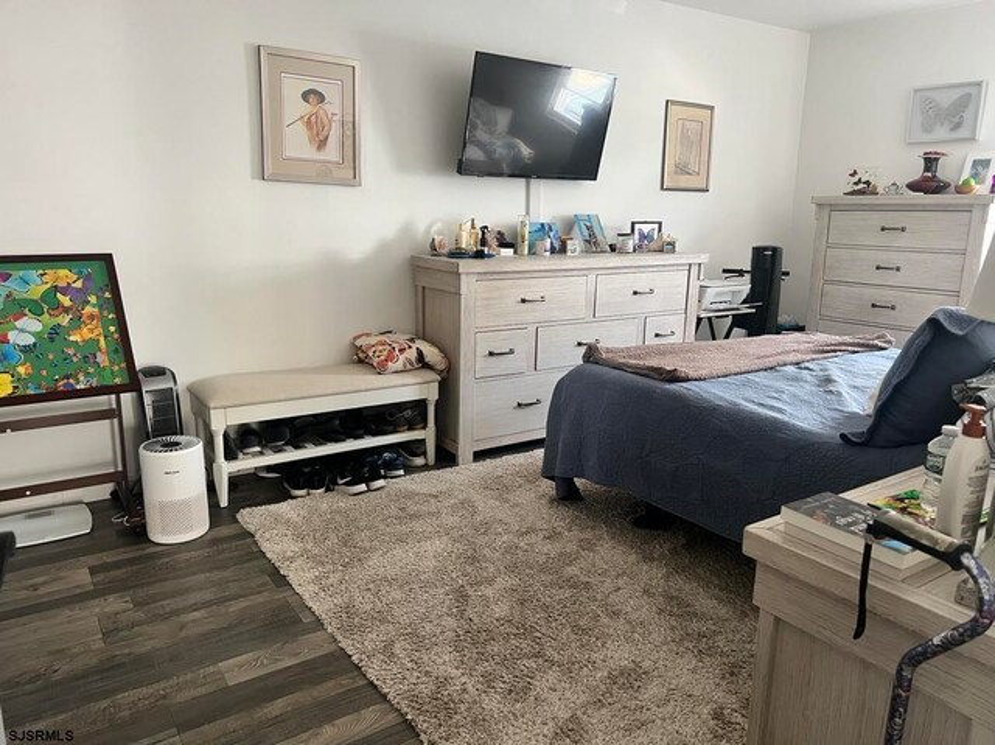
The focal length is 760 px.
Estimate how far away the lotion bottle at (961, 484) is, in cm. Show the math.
Opposite edges: (979, 405), (953, 538)
Physical size parallel to the image plane ≈ 21.7 cm
Size in the image = √((979 − 953)² + (538 − 405)²) = 136 px
Distance = focal length × physical size / size in the image = 760 × 21.7 / 136 = 121.3 cm
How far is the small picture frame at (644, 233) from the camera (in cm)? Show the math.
Opposite edges: (629, 231), (663, 231)
Physical size parallel to the image plane ≈ 20.4 cm
Size in the image = 663 − 629 = 34 px
Distance = focal length × physical size / size in the image = 760 × 20.4 / 34 = 456.0 cm
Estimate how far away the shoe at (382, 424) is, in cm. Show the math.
Opposite edges: (365, 423), (396, 423)
Physical size parallel to the image plane ≈ 14.8 cm
Size in the image = 396 − 365 = 31 px
Distance = focal length × physical size / size in the image = 760 × 14.8 / 31 = 362.8 cm
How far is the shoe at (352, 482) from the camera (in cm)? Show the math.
Opposite edges: (335, 486), (368, 486)
Physical size parallel to the image plane ≈ 14.4 cm
Size in the image = 368 − 335 = 33 px
Distance = focal length × physical size / size in the image = 760 × 14.4 / 33 = 331.6 cm
